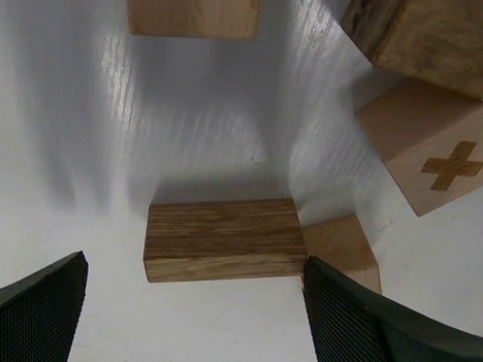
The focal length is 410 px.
In this photo, which edge of the marked cube @ 433,135 faces toward the darker wooden block @ 221,240: right or left?

left

With x increasing to the right across the image, is the x-coordinate of the marked cube @ 433,135 greater than that of the darker wooden block @ 221,240?

yes

